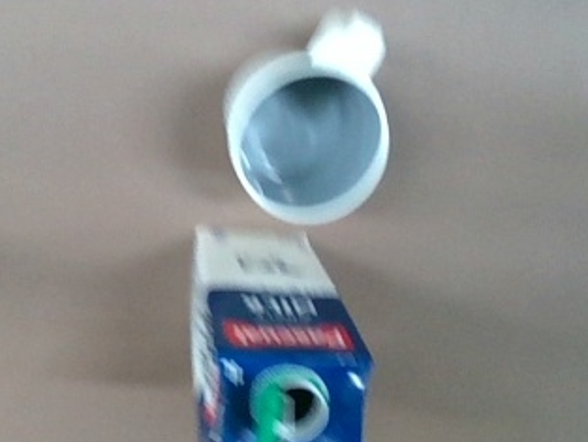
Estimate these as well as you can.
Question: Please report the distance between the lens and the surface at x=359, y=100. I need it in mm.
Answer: The depth is 433 millimetres.

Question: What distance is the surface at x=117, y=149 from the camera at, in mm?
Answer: I'd estimate 465 millimetres.

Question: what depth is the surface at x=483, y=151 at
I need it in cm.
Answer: Approximately 50.4 centimetres.

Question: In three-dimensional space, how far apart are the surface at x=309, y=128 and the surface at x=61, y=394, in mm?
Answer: I'd say 256 millimetres.

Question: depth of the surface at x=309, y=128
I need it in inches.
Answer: I'd say 19.0 inches.

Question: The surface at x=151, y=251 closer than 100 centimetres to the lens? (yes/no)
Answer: yes

